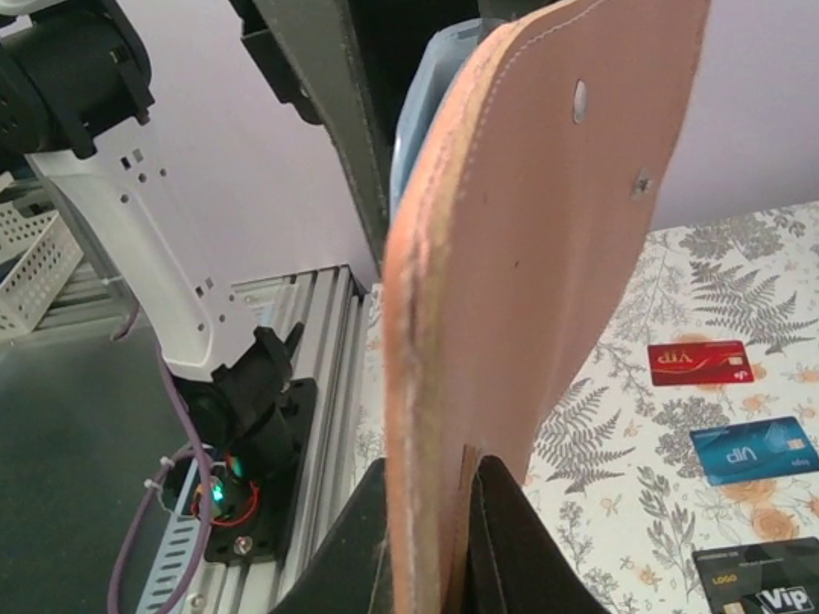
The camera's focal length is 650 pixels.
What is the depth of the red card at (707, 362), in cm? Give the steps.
True size ~ 8.4 cm
Opposite edges: (651, 365), (747, 361)
Size in the image = sqrt((747 - 651)**2 + (365 - 361)**2) = 96 px
Distance = focal length * true size / size in the image = 650 * 8.4 / 96 = 56.9 cm
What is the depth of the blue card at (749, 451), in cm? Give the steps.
True size ~ 8.5 cm
Opposite edges: (700, 458), (809, 443)
Size in the image = sqrt((809 - 700)**2 + (458 - 443)**2) = 110 px
Distance = focal length * true size / size in the image = 650 * 8.5 / 110 = 50.2 cm
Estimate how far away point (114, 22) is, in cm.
40.2
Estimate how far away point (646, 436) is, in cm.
54.3
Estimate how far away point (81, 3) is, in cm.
38.7
